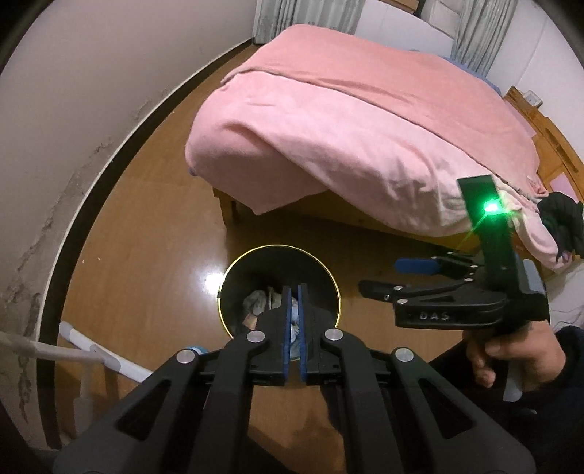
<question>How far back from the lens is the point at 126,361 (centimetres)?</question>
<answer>45.2</answer>
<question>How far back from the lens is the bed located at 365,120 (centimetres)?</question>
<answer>47.9</answer>
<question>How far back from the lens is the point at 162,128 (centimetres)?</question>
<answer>96.3</answer>
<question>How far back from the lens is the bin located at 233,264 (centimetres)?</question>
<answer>43.4</answer>
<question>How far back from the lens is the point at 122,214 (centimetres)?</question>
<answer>69.1</answer>
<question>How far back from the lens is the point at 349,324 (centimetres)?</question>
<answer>66.5</answer>
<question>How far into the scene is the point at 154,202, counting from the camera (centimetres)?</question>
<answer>74.4</answer>
